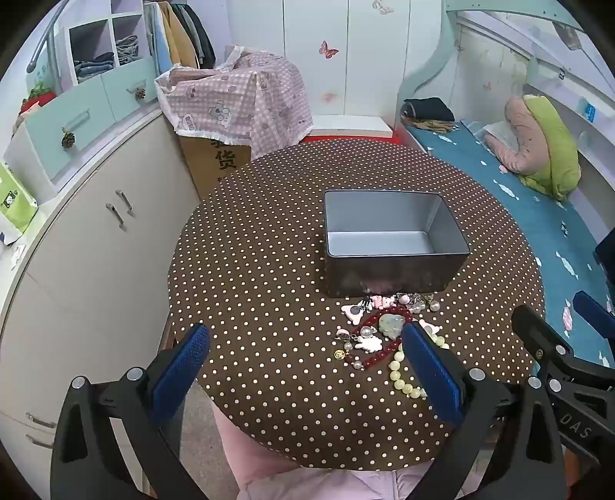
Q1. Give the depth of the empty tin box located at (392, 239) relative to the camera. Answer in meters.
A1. 0.298

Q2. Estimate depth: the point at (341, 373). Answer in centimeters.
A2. 20.3

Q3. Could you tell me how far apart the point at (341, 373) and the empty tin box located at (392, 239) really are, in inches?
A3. 7.2

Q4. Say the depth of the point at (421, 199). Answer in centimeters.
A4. 26.1

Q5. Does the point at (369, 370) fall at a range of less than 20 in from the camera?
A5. yes

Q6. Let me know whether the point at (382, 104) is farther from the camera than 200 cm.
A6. no

